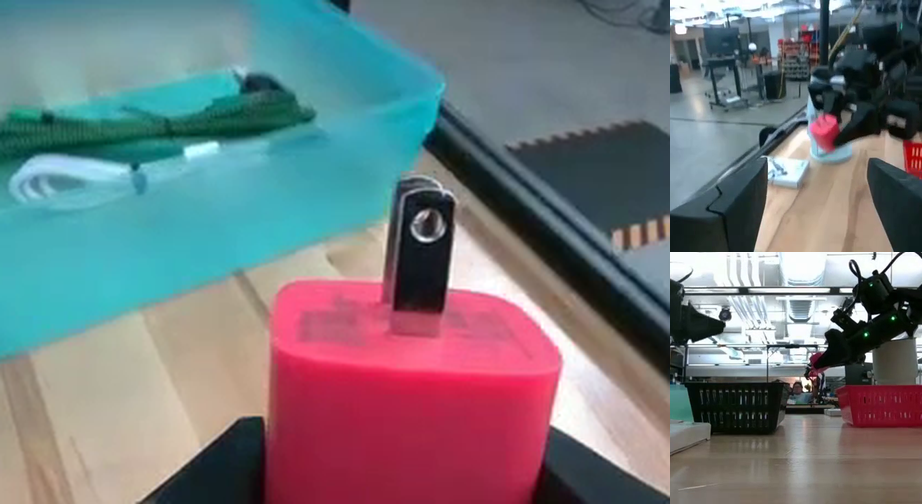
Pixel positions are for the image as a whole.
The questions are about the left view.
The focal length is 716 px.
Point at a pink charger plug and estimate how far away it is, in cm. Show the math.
Position in the image: (401, 459)
Edge pixels: (271, 408), (551, 420)
Span in the image = √((551 − 271)² + (420 − 408)²) = 280 px
Actual span ≈ 3.4 cm
Depth = focal length × actual span / span in the image = 716 × 3.4 / 280 = 8.7 cm
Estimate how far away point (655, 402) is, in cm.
28.7
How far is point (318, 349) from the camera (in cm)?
8.3
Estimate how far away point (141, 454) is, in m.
0.244
